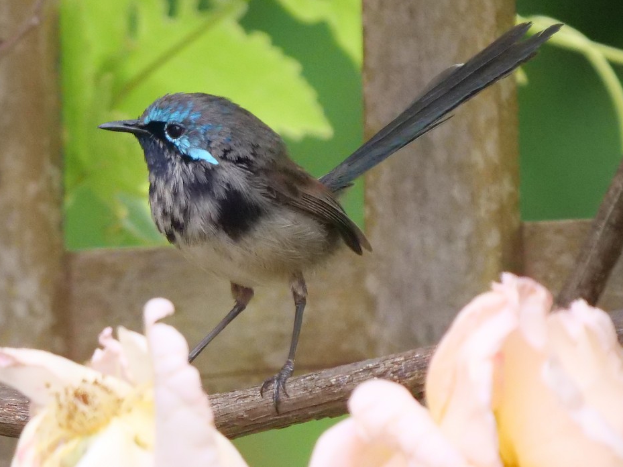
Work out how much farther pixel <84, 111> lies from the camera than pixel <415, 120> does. 0.058 m
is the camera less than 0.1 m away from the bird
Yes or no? No
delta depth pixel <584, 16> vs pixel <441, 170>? 0.058 m
